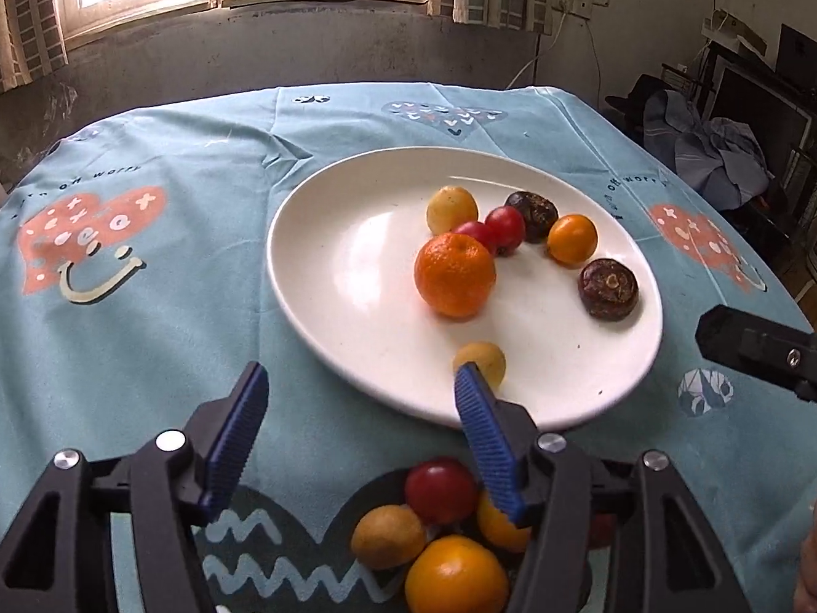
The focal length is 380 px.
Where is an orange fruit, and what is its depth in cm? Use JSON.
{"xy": [453, 267], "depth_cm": 19.1}
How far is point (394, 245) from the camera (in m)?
0.26
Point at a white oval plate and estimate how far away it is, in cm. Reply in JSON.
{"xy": [347, 237], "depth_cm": 25.7}
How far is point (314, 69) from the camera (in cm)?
91.3
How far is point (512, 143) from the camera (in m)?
0.37
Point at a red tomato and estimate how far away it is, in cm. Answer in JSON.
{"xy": [440, 487], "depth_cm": 12.5}
